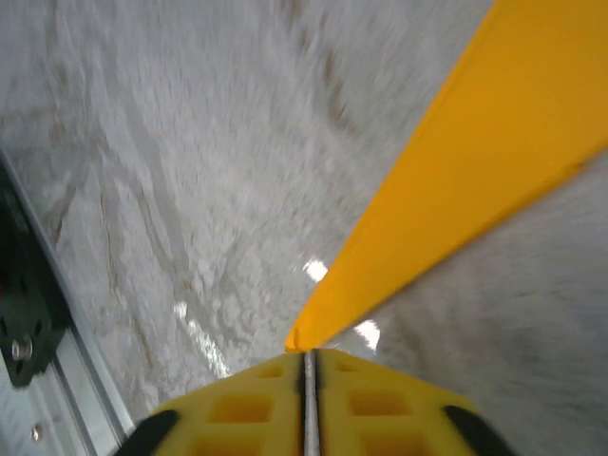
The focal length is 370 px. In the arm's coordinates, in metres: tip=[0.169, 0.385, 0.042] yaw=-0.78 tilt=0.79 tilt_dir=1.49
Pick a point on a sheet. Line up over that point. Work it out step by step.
Sheet: pixel (456, 171)
Going straight down, the gripper lands at: (357, 350)
Error right in the picture: about 0.036 m
Error up in the picture: about 0.049 m
Picture right, in the arm's axes = (cos(yaw), sin(yaw)) = (cos(-0.78), sin(-0.78)) = (0.711, -0.703)
Picture up, in the arm's axes = (-sin(yaw), cos(yaw)) = (0.703, 0.711)
Move = error right * picture right + error up * picture up = 0.036 * (0.711, -0.703) + 0.049 * (0.703, 0.711) = (0.060, 0.010) m
Target = tip + move = (0.169, 0.385) + (0.060, 0.010) = (0.229, 0.395) m
Distance to move = sqrt(0.060^2 + 0.010^2) = 0.061 m
Lined up before the move (within 0.02 m)? 0.061 >= 0.02, so no
